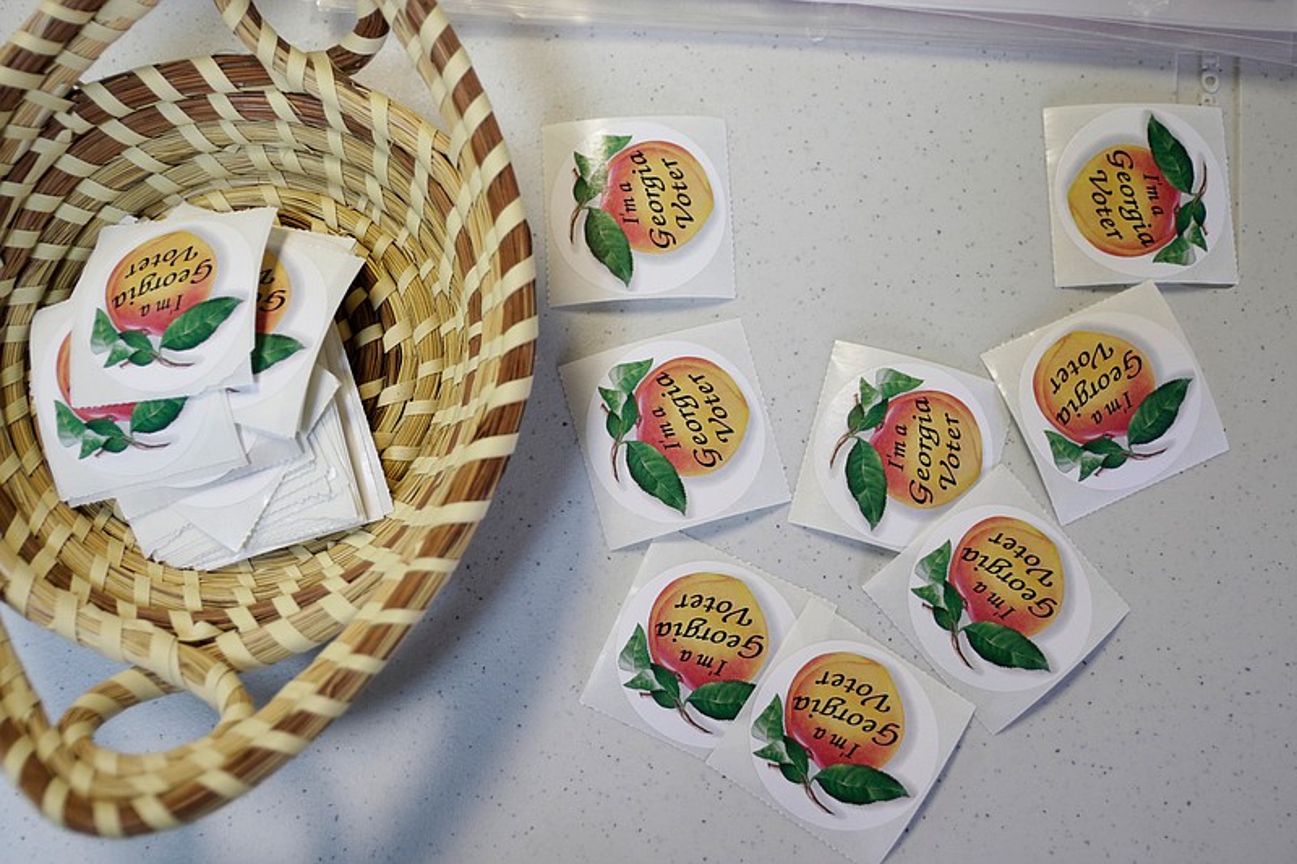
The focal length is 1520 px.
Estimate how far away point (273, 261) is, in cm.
44.7
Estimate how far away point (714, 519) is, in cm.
48.9
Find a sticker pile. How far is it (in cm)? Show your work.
Pixel: (209, 386)
Edge pixels: (115, 227), (297, 542)
Size in pixels = √((297 - 115)² + (542 - 227)²) = 364 px
True size ≈ 10.5 cm
Depth = focal length × true size / size in pixels = 1520 × 10.5 / 364 = 43.8 cm
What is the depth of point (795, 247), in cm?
50.3
